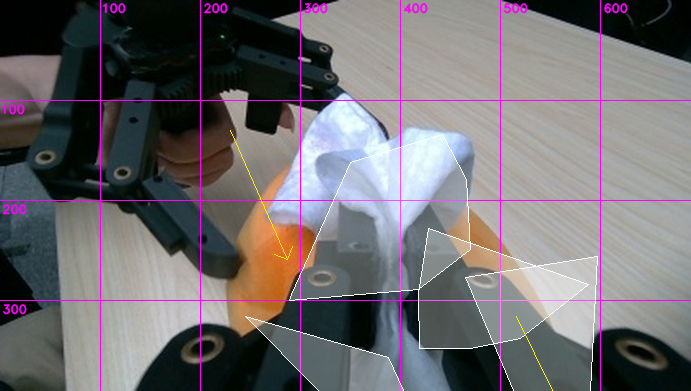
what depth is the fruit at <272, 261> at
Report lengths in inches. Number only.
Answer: 3.9
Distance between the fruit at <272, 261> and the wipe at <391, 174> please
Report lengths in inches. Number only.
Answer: 1.6
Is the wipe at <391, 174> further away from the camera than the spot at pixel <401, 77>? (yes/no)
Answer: no
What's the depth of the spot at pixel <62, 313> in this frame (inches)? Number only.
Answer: 8.6
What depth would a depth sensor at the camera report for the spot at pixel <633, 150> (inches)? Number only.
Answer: 11.3
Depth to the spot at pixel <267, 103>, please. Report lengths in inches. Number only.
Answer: 7.7
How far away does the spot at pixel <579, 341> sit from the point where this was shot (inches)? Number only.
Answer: 7.4
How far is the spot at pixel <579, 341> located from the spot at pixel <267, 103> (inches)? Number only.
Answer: 8.4
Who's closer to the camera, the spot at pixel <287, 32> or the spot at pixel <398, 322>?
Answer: spot at pixel <398, 322>
